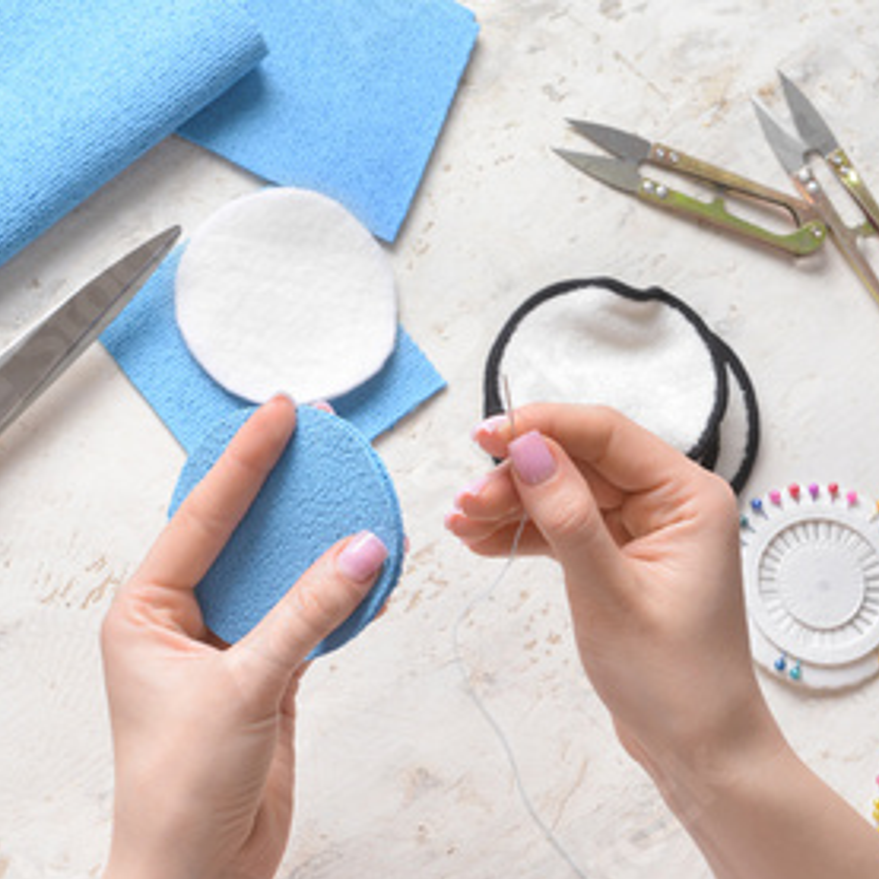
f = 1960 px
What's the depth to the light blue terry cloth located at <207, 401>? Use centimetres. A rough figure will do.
68 centimetres
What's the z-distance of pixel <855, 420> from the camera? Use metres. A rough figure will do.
0.69 metres
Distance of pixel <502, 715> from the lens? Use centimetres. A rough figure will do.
67 centimetres
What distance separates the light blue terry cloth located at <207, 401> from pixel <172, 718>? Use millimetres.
151 millimetres
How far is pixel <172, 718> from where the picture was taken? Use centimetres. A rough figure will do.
57 centimetres
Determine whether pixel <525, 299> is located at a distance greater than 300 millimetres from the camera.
yes
